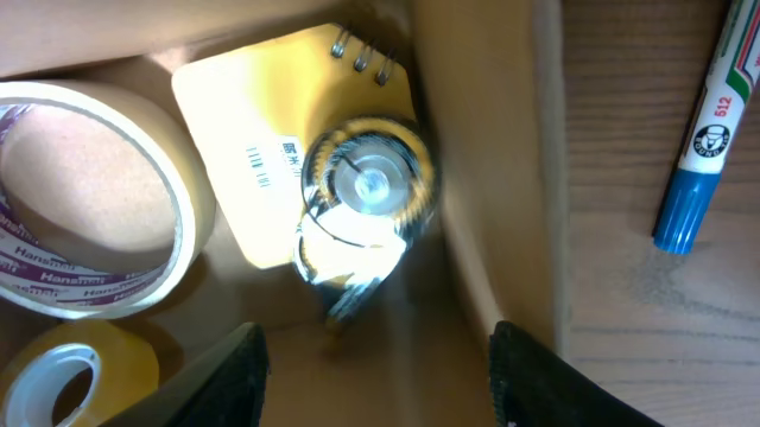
Q1. Suppose I mirror this picture across its vertical axis. Would the yellow tape roll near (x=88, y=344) then appear on the right or left?
A) left
B) right
A1. B

Q2. To back off from the yellow tape roll, should the gripper head left or right in the camera's view?
A) left
B) right
A2. B

